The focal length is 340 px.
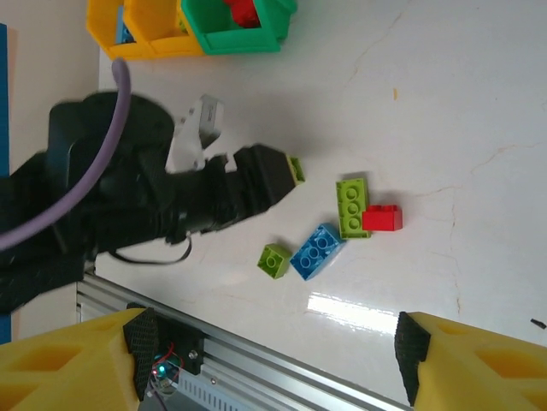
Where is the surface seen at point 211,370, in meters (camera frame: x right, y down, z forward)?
(-0.093, 0.254, 0.517)

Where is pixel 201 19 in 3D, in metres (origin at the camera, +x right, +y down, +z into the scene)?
(-0.090, -0.237, 0.425)

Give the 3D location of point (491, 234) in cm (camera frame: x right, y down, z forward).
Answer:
(19.6, 2.6, 29.8)

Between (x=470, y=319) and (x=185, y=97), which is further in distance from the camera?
(x=185, y=97)

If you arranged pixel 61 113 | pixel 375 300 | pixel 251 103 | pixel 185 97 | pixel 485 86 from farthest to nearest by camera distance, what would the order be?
pixel 185 97
pixel 251 103
pixel 375 300
pixel 485 86
pixel 61 113

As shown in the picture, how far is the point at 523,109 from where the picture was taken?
0.282 meters

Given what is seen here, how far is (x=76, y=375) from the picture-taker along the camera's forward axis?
59 mm

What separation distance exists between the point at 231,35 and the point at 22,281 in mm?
341

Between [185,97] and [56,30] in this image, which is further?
[56,30]

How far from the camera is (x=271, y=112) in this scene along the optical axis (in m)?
0.433

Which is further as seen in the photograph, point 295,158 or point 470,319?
point 295,158

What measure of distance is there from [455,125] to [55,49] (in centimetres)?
76.4

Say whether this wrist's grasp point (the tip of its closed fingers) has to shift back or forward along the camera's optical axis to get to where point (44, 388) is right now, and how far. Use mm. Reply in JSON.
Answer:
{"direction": "back", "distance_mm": 39}

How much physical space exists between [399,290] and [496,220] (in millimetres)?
113

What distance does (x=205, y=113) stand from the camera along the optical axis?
0.325m

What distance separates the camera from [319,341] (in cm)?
40.5

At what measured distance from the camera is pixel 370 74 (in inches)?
14.02

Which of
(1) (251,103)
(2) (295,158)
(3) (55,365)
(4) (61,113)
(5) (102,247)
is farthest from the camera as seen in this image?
(1) (251,103)

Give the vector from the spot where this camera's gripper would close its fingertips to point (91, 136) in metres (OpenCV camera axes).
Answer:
(-0.104, -0.073, 0.096)

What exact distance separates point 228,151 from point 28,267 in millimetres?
309

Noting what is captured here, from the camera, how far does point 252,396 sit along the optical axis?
470 mm

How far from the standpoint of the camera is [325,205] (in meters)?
0.393

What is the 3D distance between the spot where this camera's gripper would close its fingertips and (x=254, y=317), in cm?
38.7

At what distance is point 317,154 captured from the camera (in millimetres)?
397

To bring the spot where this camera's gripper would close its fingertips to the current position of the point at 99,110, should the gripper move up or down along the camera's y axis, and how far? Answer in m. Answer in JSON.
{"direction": "up", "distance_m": 0.092}

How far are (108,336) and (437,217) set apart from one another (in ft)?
1.046

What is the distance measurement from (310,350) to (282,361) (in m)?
0.051
